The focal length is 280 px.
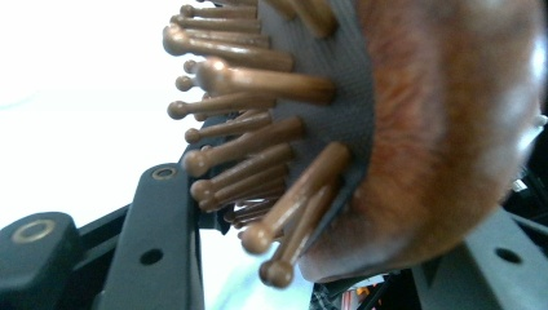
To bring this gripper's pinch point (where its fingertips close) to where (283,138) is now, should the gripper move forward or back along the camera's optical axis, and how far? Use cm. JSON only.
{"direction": "back", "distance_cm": 3.4}

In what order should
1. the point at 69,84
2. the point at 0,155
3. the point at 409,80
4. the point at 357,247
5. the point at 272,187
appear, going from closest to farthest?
the point at 409,80 → the point at 357,247 → the point at 272,187 → the point at 0,155 → the point at 69,84

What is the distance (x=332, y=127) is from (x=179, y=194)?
0.042 metres

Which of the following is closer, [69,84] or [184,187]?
[184,187]

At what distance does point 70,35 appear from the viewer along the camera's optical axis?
0.798ft

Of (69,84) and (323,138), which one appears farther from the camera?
(69,84)

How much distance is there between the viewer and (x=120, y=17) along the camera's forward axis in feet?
1.000

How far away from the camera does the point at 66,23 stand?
0.807ft

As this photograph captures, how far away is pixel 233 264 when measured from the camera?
0.807 ft

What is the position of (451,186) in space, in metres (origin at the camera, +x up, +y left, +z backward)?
(-0.005, -0.027, -0.042)

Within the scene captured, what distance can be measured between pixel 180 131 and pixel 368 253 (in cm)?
25.6

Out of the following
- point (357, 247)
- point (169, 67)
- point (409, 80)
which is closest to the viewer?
point (409, 80)

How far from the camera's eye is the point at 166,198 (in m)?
0.070

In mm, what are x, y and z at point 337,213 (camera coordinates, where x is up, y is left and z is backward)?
(-13, -15, -64)

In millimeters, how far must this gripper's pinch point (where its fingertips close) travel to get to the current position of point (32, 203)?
159

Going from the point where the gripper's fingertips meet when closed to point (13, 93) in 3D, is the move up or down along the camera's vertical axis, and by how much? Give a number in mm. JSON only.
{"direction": "up", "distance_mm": 36}

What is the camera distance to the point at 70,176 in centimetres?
18.5

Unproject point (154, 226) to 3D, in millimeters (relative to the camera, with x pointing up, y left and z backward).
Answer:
(-16, 26, -61)

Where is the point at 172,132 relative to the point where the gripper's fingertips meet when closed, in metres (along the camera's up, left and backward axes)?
(0.018, 0.104, -0.167)

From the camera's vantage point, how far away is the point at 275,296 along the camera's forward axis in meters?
0.262

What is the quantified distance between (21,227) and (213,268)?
0.609ft

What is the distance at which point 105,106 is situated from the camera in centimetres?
23.3

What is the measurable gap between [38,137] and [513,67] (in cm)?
23.6

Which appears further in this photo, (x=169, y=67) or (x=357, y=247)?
(x=169, y=67)

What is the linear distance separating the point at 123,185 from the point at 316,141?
0.188 metres

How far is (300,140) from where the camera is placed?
0.247 ft

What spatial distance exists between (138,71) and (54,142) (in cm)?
12.2
